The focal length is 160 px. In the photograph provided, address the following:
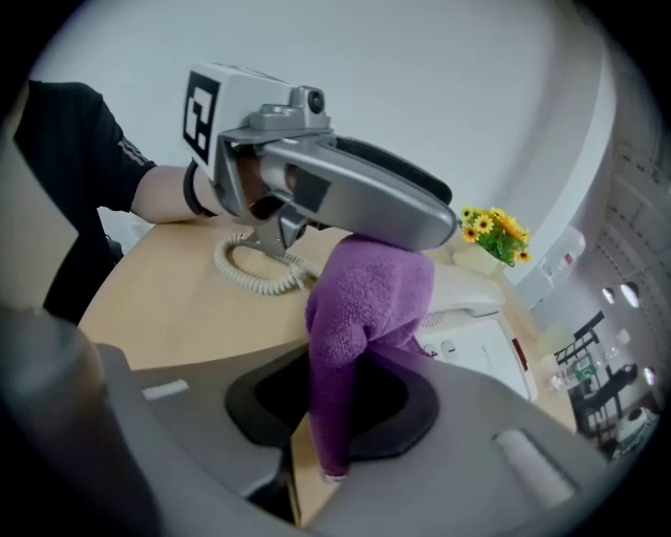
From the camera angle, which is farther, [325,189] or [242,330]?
[242,330]

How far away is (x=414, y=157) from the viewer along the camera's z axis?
50.3 centimetres

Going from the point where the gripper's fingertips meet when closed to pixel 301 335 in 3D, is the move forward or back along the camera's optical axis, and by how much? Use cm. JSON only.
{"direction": "forward", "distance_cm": 2.8}

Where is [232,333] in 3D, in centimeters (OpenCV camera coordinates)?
(-9.0, 5.9, 11.6)

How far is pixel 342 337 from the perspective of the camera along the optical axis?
7.2 cm

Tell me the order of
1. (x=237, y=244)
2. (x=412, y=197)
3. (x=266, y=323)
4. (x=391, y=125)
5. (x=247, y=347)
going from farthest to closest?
(x=391, y=125) → (x=237, y=244) → (x=266, y=323) → (x=247, y=347) → (x=412, y=197)

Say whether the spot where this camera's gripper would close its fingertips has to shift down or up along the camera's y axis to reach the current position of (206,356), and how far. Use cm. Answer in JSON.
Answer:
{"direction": "down", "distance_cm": 1.9}

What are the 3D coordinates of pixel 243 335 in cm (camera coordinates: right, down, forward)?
(-8.1, 6.1, 11.9)

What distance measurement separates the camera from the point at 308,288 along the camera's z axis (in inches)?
6.85

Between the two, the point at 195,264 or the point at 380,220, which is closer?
the point at 380,220

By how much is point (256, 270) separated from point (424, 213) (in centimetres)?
17.6

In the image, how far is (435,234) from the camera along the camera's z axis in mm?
63

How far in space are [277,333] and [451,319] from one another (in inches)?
6.43

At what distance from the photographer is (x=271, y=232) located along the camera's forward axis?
0.12m

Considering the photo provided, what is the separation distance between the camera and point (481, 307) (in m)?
0.12

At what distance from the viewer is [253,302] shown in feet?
0.47

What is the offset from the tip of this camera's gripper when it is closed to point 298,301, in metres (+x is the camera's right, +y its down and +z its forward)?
(-0.033, -0.015, 0.052)

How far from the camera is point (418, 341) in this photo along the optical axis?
11.5 centimetres

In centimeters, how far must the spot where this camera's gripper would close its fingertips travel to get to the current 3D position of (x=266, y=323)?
6.3

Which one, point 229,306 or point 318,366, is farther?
point 229,306

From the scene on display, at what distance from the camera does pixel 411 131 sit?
17.22 inches

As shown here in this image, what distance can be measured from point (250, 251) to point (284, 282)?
83mm

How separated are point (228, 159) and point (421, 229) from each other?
10.4 centimetres

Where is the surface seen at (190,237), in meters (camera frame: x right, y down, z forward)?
(-0.208, -0.039, 0.175)

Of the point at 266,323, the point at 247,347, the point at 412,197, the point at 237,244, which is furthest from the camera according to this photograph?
the point at 237,244

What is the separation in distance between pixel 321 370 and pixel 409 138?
2.284 ft

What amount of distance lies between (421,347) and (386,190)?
0.399ft
